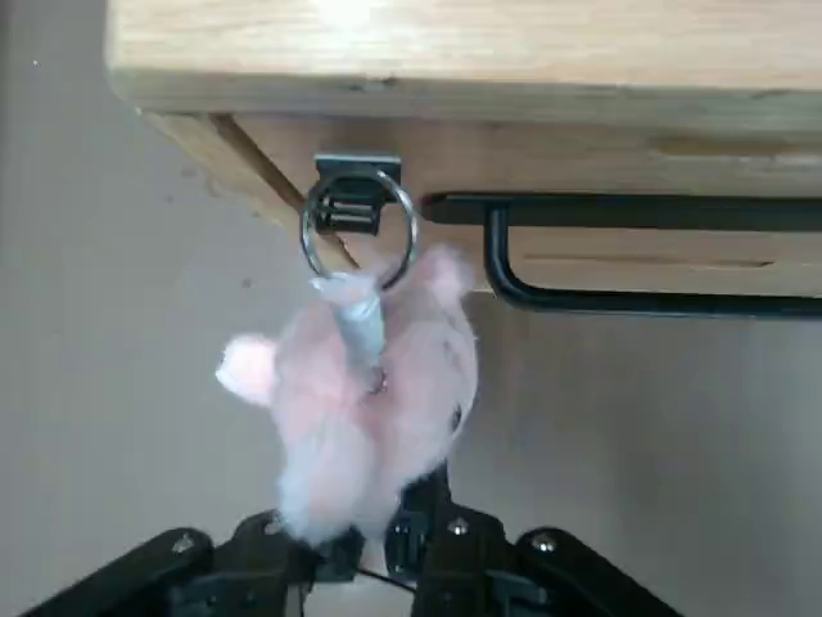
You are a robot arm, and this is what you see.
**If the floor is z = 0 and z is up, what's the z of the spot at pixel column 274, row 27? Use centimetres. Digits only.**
33.1

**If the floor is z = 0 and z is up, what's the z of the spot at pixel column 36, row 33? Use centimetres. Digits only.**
0.0

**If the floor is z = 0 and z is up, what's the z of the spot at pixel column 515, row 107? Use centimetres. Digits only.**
32.1

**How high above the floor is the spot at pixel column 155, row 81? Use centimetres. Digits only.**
32.7

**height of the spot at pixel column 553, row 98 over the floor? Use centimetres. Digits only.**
32.5

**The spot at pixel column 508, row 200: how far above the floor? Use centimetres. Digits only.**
25.9

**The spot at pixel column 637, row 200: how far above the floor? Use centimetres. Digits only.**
26.1

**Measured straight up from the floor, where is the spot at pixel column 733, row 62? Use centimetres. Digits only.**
32.8

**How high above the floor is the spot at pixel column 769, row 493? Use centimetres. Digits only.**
0.0

